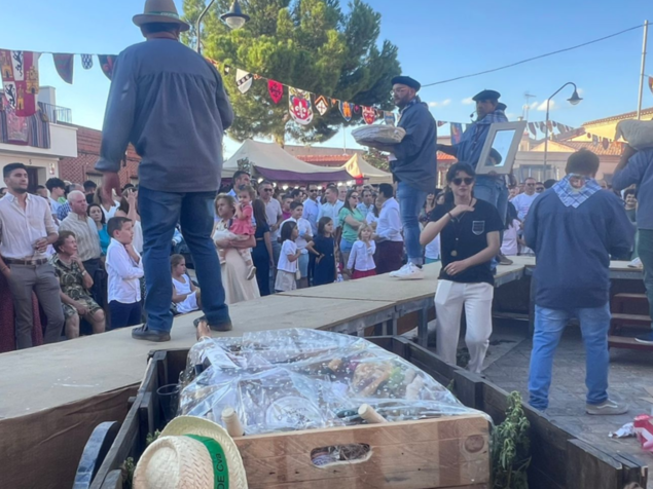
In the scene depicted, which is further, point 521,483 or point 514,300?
point 514,300

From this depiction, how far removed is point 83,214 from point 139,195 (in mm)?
3606

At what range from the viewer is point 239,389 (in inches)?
85.7

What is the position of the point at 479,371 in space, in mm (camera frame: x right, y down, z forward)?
(1363, 1137, 5651)

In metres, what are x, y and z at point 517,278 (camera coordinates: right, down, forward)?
(2.58, 0.48, 8.70)

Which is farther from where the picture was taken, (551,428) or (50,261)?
(50,261)

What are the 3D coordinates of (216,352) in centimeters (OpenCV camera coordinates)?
(-46, 45, 257)

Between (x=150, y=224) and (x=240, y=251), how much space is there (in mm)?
2900

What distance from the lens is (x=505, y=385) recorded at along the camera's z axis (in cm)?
609

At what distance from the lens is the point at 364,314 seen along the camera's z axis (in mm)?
4499

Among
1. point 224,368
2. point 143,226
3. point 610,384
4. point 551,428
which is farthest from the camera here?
point 610,384

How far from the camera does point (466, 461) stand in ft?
6.38

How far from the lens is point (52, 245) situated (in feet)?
19.5

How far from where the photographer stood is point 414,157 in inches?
248

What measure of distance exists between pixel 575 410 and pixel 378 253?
4.78 metres

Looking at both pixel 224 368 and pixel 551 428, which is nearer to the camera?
pixel 551 428

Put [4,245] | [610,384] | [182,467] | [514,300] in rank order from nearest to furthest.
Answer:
[182,467], [4,245], [610,384], [514,300]

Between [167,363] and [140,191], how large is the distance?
1054 mm

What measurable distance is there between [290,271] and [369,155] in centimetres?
2751

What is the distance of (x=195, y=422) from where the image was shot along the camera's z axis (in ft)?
5.69

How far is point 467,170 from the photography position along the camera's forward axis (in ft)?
16.3

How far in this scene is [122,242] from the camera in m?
5.89

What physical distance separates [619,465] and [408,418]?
659 mm
